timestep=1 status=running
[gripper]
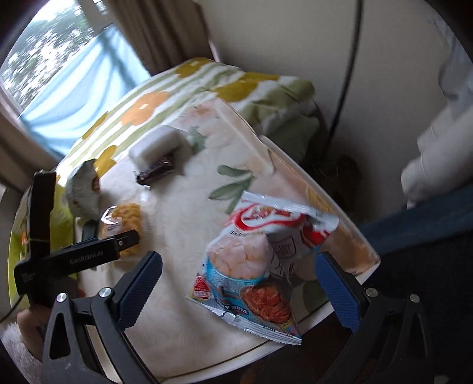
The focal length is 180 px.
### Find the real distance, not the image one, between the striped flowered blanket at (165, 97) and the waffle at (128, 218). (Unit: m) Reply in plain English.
The striped flowered blanket at (165, 97) and the waffle at (128, 218) sit about 0.779 m from each other.

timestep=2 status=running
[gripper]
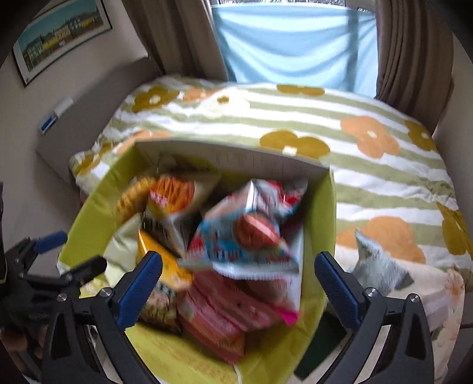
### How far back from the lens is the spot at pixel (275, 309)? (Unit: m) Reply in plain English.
The photo places the spot at pixel (275, 309) at a depth of 0.147 m.

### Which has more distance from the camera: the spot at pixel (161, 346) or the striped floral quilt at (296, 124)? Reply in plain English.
Comparing the spot at pixel (161, 346) and the striped floral quilt at (296, 124), the more distant object is the striped floral quilt at (296, 124).

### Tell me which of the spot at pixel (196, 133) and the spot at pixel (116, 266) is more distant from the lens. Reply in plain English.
In terms of distance to the camera, between the spot at pixel (196, 133) and the spot at pixel (116, 266) the larger belongs to the spot at pixel (196, 133).

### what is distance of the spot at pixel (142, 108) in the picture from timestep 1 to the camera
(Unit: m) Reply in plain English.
The spot at pixel (142, 108) in the picture from timestep 1 lies at roughly 0.745 m from the camera.

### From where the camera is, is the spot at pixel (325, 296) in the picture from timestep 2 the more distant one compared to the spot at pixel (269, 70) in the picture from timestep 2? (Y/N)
N

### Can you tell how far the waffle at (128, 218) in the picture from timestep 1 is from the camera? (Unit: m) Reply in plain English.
Along the camera's viewing axis, the waffle at (128, 218) in the picture from timestep 1 is 0.219 m out.

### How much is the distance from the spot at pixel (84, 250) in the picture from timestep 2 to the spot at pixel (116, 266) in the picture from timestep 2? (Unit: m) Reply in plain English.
Straight-line distance, the spot at pixel (84, 250) in the picture from timestep 2 to the spot at pixel (116, 266) in the picture from timestep 2: 0.074 m.

